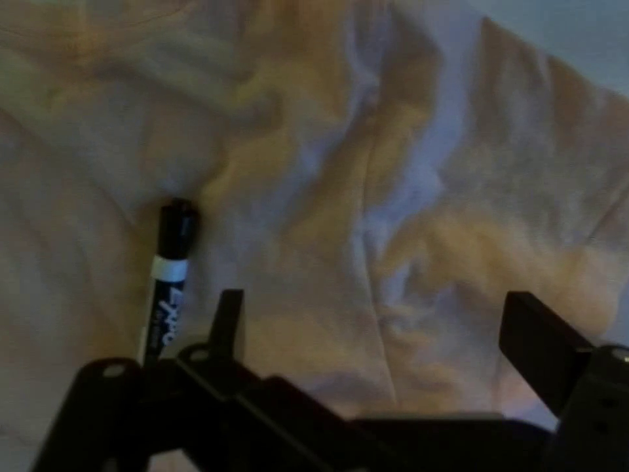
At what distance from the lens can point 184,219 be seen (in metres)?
0.233

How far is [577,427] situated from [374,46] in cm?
16.9

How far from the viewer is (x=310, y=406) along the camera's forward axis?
0.089 meters

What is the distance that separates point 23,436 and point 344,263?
257mm

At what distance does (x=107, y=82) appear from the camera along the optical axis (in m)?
0.230

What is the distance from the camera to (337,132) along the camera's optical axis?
0.217 m

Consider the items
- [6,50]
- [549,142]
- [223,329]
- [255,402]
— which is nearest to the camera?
[255,402]

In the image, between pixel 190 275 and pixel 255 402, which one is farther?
pixel 190 275

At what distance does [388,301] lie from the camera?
0.231 metres

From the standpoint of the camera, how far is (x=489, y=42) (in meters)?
0.204

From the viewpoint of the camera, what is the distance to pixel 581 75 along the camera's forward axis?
0.198m

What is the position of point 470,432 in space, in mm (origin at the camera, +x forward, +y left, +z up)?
(93, -29, -37)

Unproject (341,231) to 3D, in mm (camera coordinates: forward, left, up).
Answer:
(226, -12, 2)

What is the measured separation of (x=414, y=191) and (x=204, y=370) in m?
0.139

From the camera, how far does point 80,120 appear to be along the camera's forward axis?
0.769 ft

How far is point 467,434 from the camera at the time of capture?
0.092 meters

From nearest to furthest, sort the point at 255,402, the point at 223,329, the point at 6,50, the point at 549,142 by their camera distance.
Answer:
the point at 255,402, the point at 223,329, the point at 549,142, the point at 6,50

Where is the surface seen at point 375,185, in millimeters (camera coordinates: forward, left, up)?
(218, -27, 23)

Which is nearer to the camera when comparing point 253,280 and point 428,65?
point 428,65

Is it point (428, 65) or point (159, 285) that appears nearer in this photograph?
point (428, 65)

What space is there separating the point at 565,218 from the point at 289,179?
0.120m

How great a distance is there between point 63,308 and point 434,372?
208 millimetres

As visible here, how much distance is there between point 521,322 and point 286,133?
0.127m
